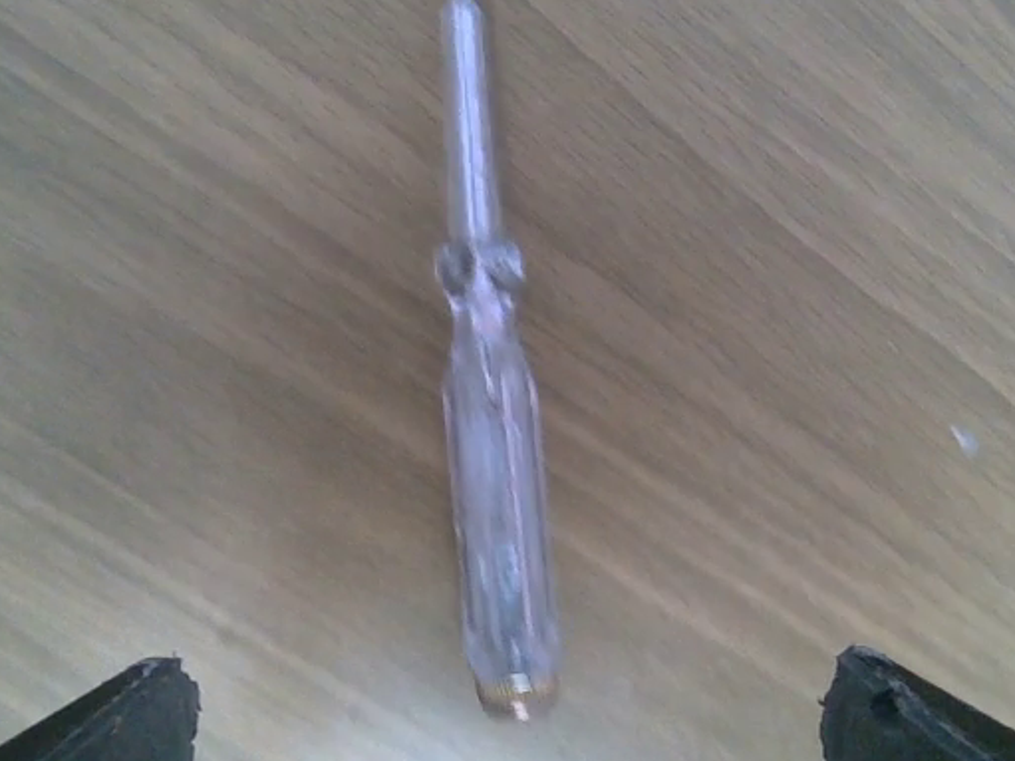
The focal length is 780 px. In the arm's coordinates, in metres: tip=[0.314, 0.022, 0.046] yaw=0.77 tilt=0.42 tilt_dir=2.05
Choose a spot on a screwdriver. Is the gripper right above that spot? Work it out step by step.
Screwdriver: at (491, 392)
Where the gripper would land: (483, 625)
Offset right in the picture ≈ 0.002 m
Offset up in the picture ≈ 0.038 m
Picture right, in the arm's axes = (cos(yaw), sin(yaw)) = (cos(0.77), sin(0.77)) = (0.718, 0.696)
Picture up, in the arm's axes = (-sin(yaw), cos(yaw)) = (-0.696, 0.718)
Move = offset right * picture right + offset up * picture up = 0.002 * (0.718, 0.696) + 0.038 * (-0.696, 0.718) = (-0.025, 0.029) m
New position = tip + move = (0.314, 0.022) + (-0.025, 0.029) = (0.289, 0.051) m
Length of the move = sqrt((-0.025)^2 + 0.029^2) = 0.038 m
Lined up (within 0.02 m)? 0.038 >= 0.02, so no
